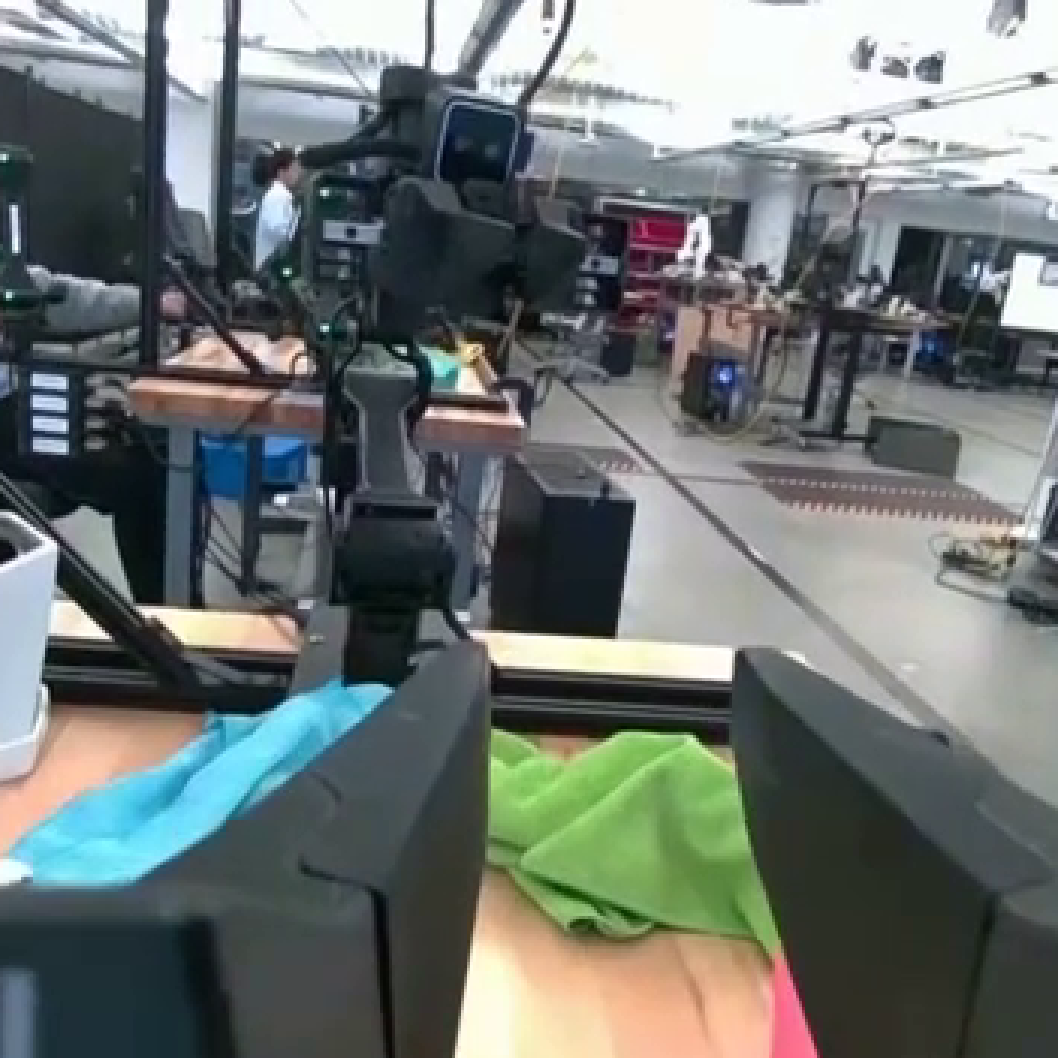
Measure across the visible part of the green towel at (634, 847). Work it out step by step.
True size ≈ 10.9 cm
Opposite edges: (631, 937), (638, 735)
Size in pixels = sqrt((638 - 631)^2 + (937 - 735)^2) = 202 px
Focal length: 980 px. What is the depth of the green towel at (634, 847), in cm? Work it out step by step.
Distance = focal length * true size / size in pixels = 980 * 10.9 / 202 = 52.9 cm
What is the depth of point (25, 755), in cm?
59.4
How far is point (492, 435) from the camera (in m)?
1.88
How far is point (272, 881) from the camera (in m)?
0.06
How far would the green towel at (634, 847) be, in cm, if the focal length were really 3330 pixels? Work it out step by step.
Distance = focal length * true size / size in pixels = 3330 * 10.9 / 202 = 179.7 cm
